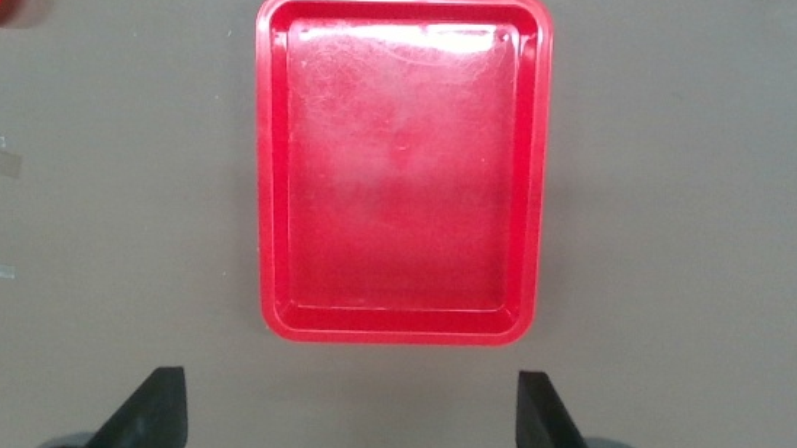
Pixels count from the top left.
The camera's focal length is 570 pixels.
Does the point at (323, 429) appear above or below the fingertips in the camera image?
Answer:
Below
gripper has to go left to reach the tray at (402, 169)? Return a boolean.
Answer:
False
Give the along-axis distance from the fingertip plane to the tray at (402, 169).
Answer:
About 38.8cm
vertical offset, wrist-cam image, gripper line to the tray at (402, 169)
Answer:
2.4cm up
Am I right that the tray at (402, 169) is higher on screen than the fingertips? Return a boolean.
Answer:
True
